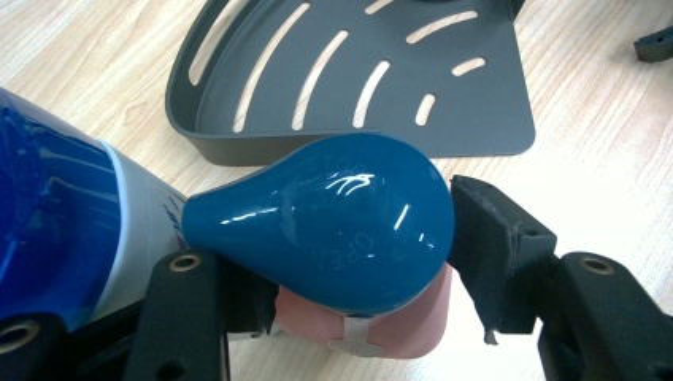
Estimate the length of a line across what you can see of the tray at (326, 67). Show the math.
Real size ≈ 22.6 cm
Opposite edges: (169, 82), (524, 82)
Apparent size = 524 − 169 = 355 px
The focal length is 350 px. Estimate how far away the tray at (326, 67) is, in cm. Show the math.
Depth = focal length × real size ÷ apparent size = 350 × 22.6 ÷ 355 = 22.3 cm
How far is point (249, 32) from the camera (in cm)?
25.6
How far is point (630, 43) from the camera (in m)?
0.232
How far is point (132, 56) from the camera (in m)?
0.262
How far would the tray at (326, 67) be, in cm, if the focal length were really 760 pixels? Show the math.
Depth = focal length × real size ÷ apparent size = 760 × 22.6 ÷ 355 = 48.4 cm
